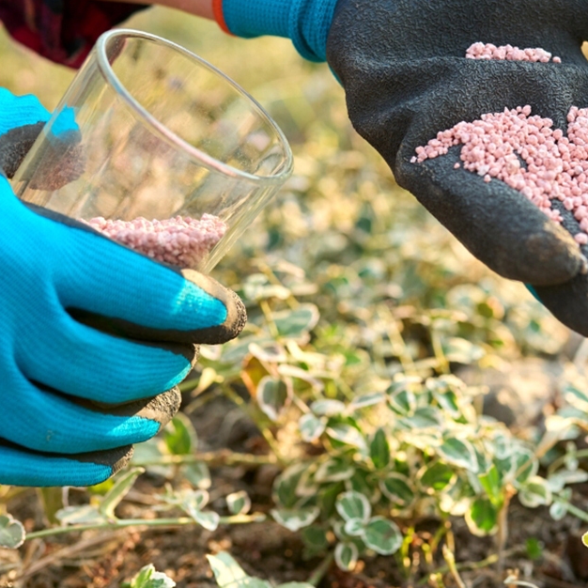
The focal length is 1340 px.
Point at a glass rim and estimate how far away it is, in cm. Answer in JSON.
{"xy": [170, 132], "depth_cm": 41.4}
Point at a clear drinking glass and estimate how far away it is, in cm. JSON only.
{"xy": [154, 143], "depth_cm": 41.9}
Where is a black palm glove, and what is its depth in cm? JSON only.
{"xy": [450, 90], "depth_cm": 48.1}
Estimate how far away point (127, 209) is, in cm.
44.1
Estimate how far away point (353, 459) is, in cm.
54.3
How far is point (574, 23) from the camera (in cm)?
51.2
